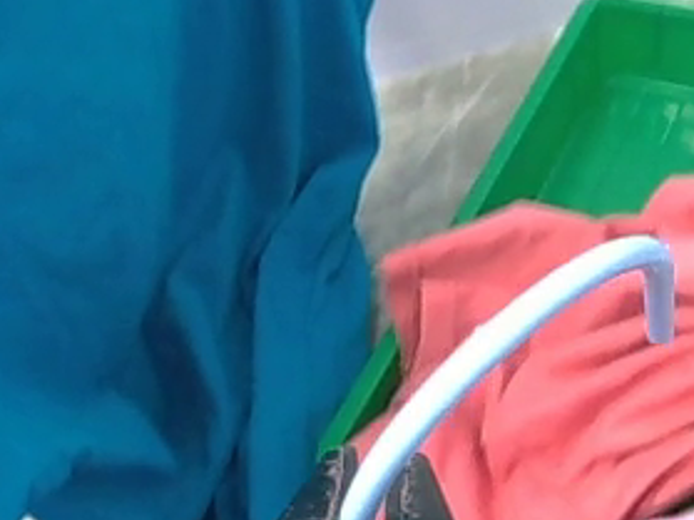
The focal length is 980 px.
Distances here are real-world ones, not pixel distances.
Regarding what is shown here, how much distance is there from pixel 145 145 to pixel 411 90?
282 millimetres

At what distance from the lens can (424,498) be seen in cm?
11.8

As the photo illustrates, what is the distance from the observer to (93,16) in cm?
41.4

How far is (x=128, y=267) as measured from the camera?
464 mm

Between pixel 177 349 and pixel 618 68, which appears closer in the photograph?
pixel 177 349

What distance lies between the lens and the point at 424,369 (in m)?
0.467

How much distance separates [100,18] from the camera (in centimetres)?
42.1

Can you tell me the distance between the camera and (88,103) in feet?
1.375

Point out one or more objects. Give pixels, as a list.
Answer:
- hook [501, 334]

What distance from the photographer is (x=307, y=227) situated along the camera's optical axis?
0.577 metres

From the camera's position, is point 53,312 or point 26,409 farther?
point 53,312

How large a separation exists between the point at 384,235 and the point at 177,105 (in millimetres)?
171

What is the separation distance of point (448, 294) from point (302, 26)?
172 millimetres

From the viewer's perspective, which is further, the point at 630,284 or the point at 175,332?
the point at 175,332

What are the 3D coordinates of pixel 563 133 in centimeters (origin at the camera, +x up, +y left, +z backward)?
(7.8, -13.6, -61.5)

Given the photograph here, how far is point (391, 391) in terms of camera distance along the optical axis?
0.491 m

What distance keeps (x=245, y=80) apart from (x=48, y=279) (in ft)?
0.635

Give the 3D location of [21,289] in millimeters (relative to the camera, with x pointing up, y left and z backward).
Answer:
(-12, 126, -388)
